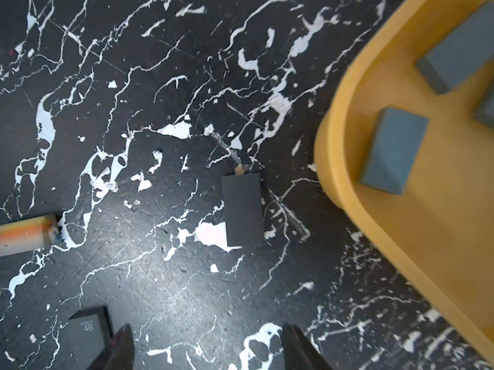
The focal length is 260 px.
how far should the hand go to the side and up or down to be in front of the dark grey eraser @ column 242, row 186 right: 1.9 cm and up: 1.8 cm
Estimate how much forward motion is left before the fingertips come level with the dark grey eraser @ column 242, row 186. 8.6 cm
